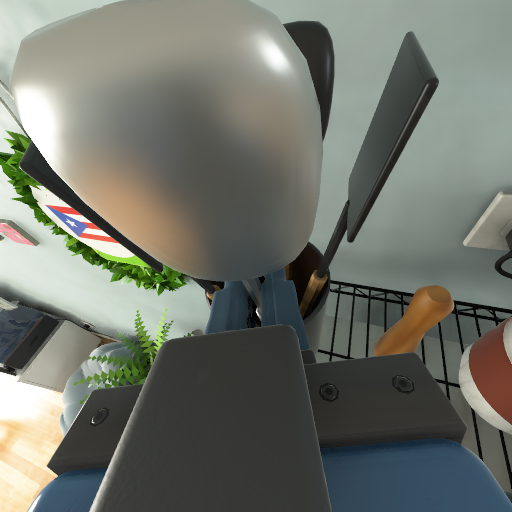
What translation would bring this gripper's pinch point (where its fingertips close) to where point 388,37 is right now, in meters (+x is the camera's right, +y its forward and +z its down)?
(0.106, 0.042, -0.189)

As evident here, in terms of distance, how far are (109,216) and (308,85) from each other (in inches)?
1.86

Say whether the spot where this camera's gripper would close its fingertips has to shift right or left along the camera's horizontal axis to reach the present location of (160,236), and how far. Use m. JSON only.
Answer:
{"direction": "left", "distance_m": 0.024}

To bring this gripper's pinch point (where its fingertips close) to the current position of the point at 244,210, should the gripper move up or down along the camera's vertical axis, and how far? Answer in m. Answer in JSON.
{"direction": "up", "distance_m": 0.023}

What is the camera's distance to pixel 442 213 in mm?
305

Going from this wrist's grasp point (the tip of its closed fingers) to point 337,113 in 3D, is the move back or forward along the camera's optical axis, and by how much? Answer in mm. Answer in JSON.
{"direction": "forward", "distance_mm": 96}

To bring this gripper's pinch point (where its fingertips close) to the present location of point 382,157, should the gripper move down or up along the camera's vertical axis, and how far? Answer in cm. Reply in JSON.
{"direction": "up", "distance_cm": 5.6}

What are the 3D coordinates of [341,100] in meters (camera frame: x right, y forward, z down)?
(0.084, 0.244, -0.153)

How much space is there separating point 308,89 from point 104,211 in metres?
0.046

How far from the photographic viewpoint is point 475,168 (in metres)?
0.255

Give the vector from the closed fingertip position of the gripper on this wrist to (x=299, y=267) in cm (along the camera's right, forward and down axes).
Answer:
(5.3, 14.9, 0.1)

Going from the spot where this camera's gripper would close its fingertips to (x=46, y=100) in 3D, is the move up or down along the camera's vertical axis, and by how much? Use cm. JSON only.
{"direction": "up", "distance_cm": 3.4}

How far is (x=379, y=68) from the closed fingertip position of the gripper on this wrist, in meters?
0.215

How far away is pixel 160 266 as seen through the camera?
0.147 metres

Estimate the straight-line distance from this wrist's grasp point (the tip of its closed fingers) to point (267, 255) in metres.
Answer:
0.083

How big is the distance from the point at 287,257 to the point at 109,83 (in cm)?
6.4

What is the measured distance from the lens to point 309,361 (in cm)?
7.9

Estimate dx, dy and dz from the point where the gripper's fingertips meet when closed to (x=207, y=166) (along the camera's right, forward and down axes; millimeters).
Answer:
(-9, -116, -28)

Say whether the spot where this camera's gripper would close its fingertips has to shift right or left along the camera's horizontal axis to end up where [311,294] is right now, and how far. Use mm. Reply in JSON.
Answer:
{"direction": "right", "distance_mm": 53}

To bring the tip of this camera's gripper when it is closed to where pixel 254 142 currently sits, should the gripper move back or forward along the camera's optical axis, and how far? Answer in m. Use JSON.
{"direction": "back", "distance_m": 0.118}
